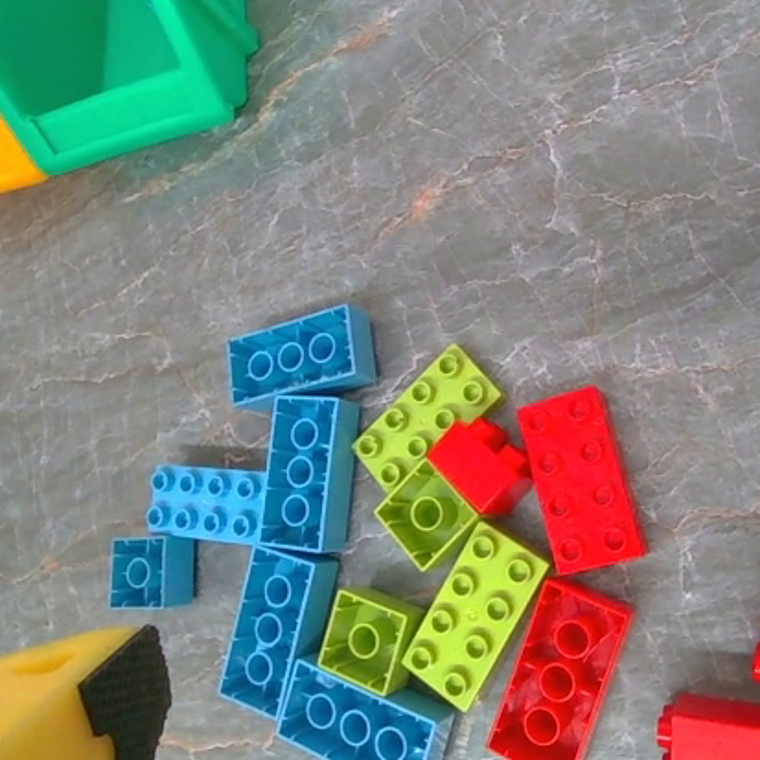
Input: Reading the picture as a north-up map, is the lime green lego near (453, 391) further north than the red lego near (556, 690)?
Output: yes
Input: Suppose the robot is aiming for the red lego near (556, 690) but is positioned above the lime green brick near (372, 626) by mistake. To fix this, should it move right or left?
Output: right
